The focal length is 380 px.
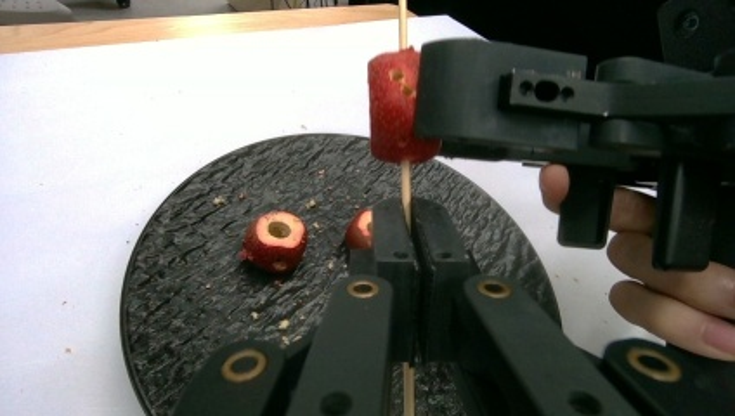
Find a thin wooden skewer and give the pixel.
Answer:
[404,177]

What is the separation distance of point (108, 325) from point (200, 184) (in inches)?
3.10

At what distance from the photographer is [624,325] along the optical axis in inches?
8.85

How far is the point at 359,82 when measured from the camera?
36.0cm

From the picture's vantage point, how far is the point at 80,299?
17.0 cm

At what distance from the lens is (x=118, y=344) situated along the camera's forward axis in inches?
6.32

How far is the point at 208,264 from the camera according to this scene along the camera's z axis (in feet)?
0.588

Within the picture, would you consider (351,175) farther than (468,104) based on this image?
Yes

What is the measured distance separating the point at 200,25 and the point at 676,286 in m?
0.432

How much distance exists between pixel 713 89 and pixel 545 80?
33mm

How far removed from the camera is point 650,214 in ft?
0.444

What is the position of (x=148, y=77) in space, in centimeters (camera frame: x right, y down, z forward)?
(-17.4, -10.4, 29.5)

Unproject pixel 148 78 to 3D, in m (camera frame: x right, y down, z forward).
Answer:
(-0.173, -0.102, 0.294)

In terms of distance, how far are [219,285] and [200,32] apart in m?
0.302

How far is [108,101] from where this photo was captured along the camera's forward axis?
0.870 feet

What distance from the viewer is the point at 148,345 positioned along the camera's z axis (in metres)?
0.142

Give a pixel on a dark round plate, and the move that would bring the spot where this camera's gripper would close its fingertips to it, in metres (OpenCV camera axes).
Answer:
[195,290], offset (-0.087, 0.029, 0.054)

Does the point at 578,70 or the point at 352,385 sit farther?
the point at 578,70

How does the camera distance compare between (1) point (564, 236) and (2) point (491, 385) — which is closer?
(2) point (491, 385)
